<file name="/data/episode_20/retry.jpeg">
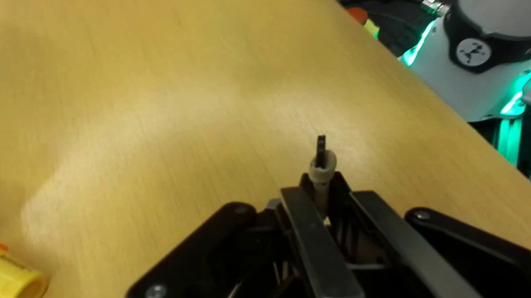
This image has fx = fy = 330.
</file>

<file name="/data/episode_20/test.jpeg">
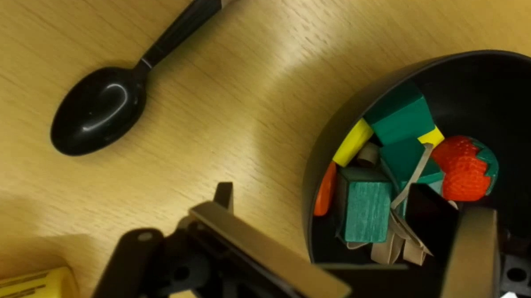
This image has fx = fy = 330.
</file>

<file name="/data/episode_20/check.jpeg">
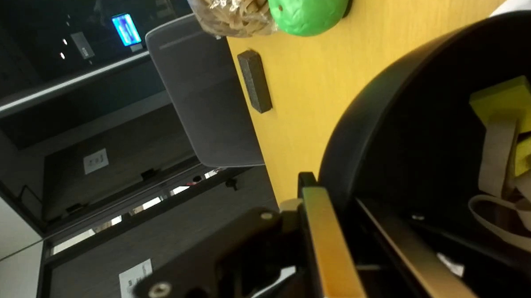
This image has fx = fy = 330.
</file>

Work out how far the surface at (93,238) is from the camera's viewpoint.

251.7 cm

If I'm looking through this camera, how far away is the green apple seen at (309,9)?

32.3 cm

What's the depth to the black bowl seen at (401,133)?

18.4 cm

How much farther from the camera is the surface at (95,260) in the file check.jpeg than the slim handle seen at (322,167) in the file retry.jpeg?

220.6 cm

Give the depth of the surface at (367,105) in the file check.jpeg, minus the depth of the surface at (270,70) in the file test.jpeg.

-7.1 cm

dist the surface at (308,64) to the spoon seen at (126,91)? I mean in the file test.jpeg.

11.0 cm

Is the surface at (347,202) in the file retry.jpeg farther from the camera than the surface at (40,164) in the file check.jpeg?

no

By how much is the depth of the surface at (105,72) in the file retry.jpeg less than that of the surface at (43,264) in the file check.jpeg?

197.6 cm

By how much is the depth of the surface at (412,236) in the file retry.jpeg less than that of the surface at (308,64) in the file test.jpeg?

10.6 cm

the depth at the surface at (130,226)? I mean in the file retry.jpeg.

31.0 cm

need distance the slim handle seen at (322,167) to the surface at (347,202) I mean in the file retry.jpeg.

1.9 cm

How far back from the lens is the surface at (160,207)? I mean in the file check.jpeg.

266.6 cm

